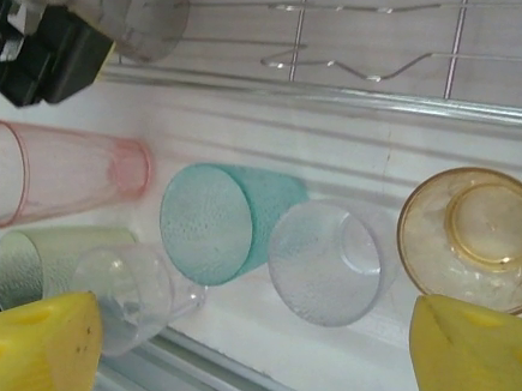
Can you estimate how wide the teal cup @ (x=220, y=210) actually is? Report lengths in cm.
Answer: Approx. 7.6 centimeters
